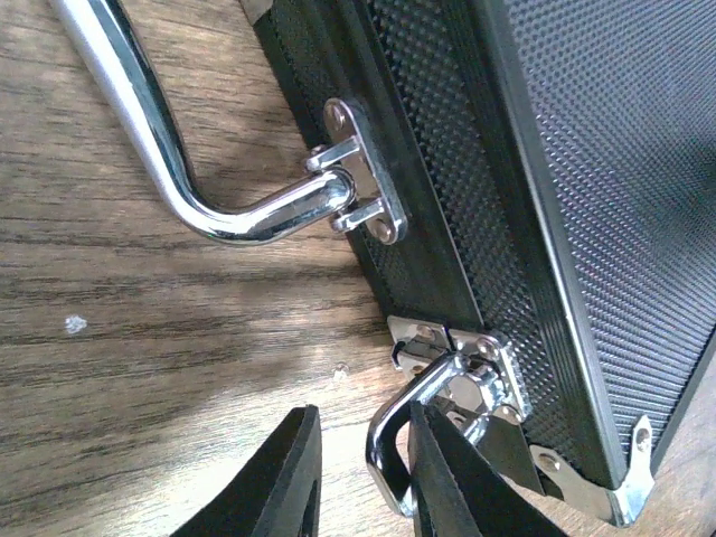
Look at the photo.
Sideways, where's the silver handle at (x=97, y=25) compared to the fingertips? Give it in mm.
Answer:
Best guess: 53 mm left.
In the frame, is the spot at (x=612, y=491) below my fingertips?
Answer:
Yes.
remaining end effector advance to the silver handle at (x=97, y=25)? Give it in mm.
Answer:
26 mm ahead.
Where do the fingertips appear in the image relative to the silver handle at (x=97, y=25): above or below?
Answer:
The fingertips appear below the silver handle at (x=97, y=25) in the image.
